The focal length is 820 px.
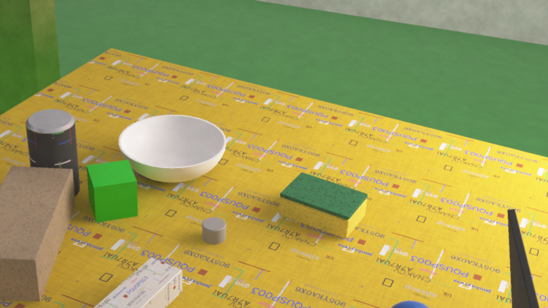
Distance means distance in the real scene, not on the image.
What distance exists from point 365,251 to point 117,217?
0.35 metres

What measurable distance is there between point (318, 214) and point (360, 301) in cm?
15.9

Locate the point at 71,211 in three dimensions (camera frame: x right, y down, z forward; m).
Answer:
(-0.282, 0.079, 1.146)

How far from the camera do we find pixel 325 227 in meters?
1.15

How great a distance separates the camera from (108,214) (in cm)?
114.3

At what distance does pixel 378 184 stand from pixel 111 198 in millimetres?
408

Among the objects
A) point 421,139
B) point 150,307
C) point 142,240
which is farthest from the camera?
point 421,139

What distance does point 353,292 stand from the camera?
1047 millimetres

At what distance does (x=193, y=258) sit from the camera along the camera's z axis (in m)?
1.09

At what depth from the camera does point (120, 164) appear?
1.17m

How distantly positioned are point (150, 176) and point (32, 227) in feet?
0.74

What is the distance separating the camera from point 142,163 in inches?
46.74

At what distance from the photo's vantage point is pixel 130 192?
113.7 cm

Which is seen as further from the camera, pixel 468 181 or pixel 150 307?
pixel 468 181

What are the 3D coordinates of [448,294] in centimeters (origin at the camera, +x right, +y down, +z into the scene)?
(22.3, 17.9, 105.4)

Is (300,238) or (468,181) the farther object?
(468,181)

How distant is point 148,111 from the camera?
143.1 centimetres
